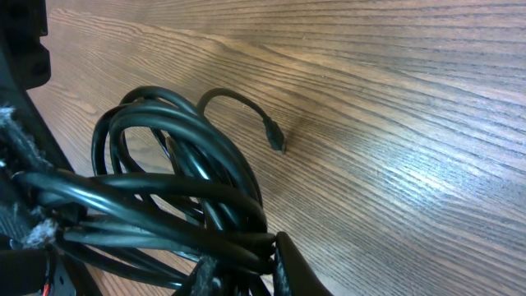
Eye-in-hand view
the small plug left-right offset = Right 0.5 inches.
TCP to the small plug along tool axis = 5.9 inches.
